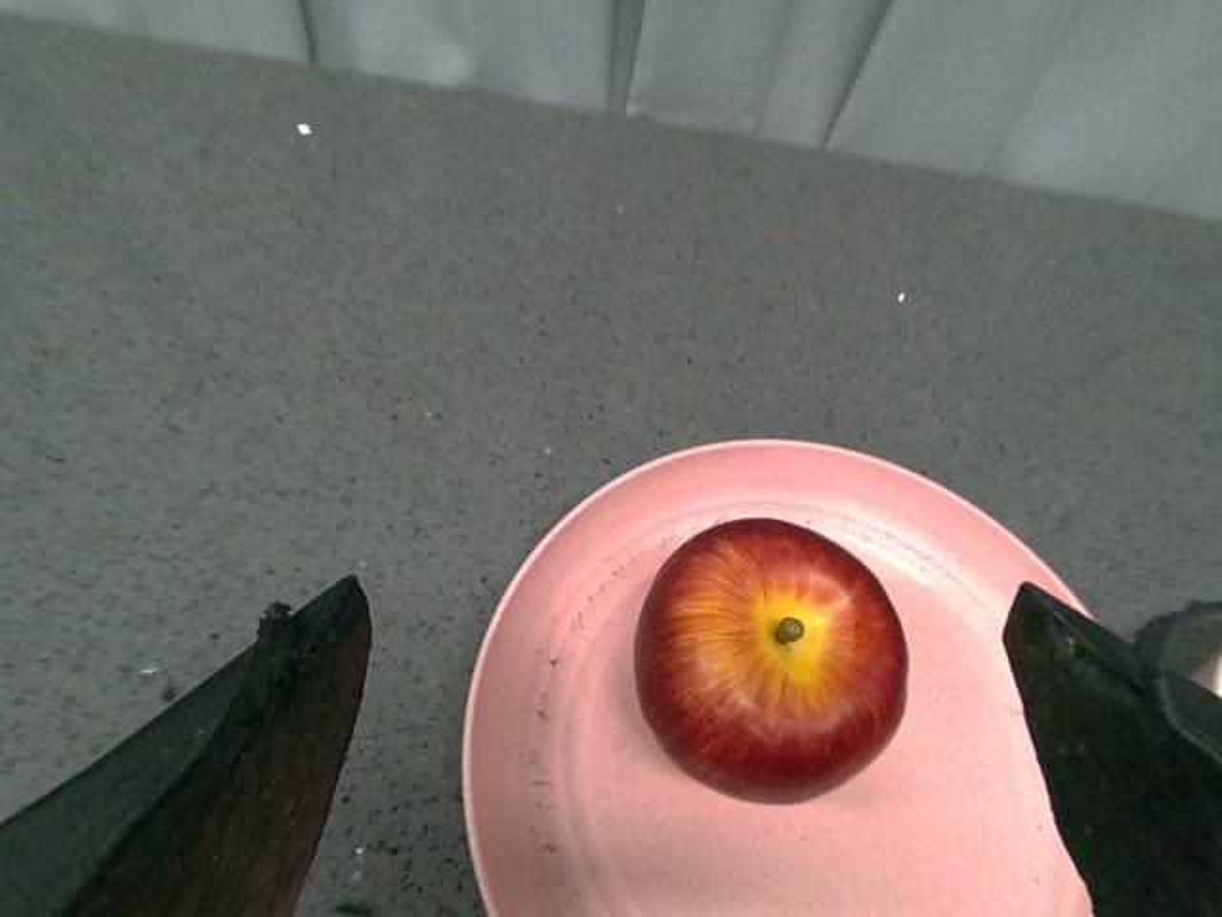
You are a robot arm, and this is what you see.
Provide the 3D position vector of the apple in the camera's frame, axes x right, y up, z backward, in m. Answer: (0.042, -0.048, -0.200)
